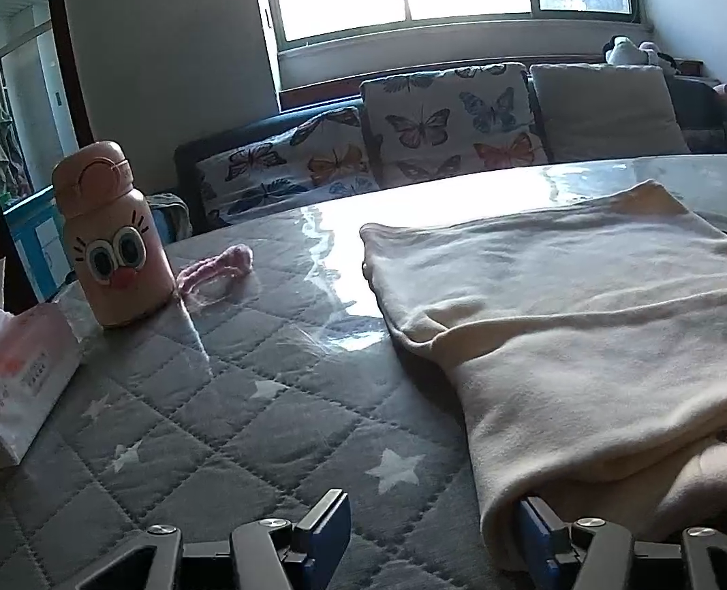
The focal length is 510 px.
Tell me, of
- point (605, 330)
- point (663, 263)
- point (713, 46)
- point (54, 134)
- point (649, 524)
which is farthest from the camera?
point (54, 134)

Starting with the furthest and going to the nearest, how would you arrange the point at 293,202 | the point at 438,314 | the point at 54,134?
the point at 54,134, the point at 293,202, the point at 438,314

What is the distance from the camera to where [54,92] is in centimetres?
322.7

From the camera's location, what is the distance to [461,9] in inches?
96.09

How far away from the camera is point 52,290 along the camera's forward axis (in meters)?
2.910

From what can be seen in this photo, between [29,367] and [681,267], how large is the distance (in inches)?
17.86

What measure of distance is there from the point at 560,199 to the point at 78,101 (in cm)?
206.0

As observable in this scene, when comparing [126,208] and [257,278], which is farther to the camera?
[257,278]

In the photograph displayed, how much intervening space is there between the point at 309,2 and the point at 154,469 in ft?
8.965

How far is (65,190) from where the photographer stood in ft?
1.156

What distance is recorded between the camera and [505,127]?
1.724m

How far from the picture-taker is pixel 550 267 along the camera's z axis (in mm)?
335

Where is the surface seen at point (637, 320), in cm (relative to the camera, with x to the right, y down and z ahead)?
(13.6, 0.9, 22.8)

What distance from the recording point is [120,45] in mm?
1716

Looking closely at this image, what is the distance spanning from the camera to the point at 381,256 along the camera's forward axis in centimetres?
37.4

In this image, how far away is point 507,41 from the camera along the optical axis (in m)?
2.390

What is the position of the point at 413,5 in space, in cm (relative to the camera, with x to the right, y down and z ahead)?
(21.2, -158.8, 242.8)

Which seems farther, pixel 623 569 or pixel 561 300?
pixel 561 300

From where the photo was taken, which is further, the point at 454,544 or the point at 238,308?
the point at 238,308

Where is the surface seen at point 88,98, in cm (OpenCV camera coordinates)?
(-115.6, -85.7, 178.4)

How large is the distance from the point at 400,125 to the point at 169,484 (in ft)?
5.529

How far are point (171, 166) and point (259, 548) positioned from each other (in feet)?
6.780

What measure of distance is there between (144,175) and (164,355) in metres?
1.844
